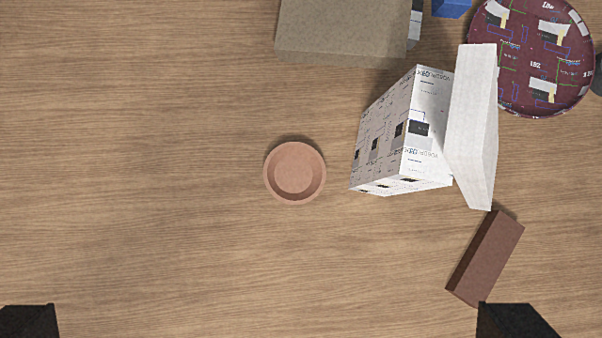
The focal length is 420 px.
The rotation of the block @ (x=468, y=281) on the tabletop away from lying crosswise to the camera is 56°.
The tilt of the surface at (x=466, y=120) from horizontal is 33°.
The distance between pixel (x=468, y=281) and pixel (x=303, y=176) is 0.209 m.
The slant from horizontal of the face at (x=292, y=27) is 17°.
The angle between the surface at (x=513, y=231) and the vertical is 90°.
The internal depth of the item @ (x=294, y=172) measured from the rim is 0.013 m.
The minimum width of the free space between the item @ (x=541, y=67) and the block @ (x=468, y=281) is 0.112 m.
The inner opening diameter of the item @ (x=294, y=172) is 0.058 m.
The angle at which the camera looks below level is 80°.
